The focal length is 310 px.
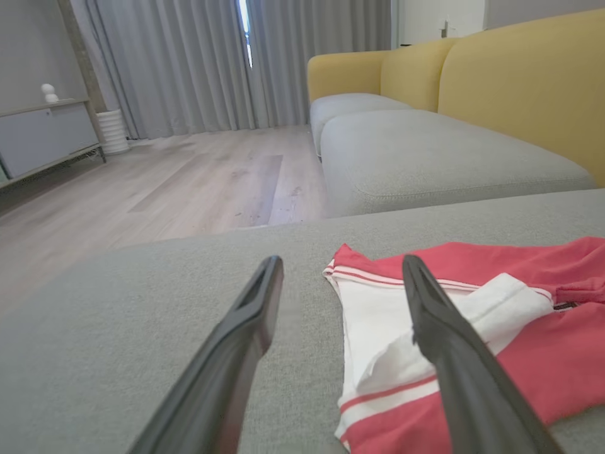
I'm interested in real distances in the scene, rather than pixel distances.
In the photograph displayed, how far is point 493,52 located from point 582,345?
1.197 metres

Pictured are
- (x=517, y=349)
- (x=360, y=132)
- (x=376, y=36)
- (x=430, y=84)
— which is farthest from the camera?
(x=376, y=36)

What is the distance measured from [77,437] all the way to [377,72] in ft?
9.196

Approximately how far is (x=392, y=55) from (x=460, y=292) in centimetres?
243.1

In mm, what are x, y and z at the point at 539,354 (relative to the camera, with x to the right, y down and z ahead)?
(150, 81, 173)

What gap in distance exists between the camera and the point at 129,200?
5.774 ft

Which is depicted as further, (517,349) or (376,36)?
(376,36)

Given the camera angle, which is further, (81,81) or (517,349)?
(81,81)

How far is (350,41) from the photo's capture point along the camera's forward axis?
3.186 meters

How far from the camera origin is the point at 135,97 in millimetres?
3419

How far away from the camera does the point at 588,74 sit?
641 millimetres

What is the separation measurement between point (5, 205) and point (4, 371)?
7.247 ft

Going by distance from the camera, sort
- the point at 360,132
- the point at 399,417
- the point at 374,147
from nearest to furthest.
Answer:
1. the point at 399,417
2. the point at 374,147
3. the point at 360,132

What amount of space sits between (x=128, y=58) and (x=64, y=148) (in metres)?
1.572

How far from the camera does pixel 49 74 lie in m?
2.588

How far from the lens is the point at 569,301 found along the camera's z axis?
0.673ft

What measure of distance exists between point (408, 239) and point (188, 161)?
2.389 m

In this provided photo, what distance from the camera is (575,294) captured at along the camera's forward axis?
20.4 centimetres

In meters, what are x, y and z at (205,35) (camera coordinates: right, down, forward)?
(-0.941, -1.879, 3.189)

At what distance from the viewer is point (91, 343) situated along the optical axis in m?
0.263

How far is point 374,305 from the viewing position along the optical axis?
23.6cm

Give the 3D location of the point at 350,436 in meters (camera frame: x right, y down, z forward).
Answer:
(0.024, 0.110, 0.153)

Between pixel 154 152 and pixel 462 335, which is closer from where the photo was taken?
pixel 462 335
